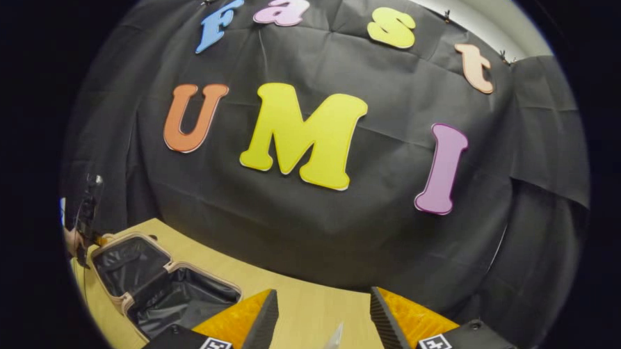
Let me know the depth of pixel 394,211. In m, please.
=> 0.708 metres
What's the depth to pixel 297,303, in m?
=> 0.589 metres
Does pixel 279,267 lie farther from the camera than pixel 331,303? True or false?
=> true
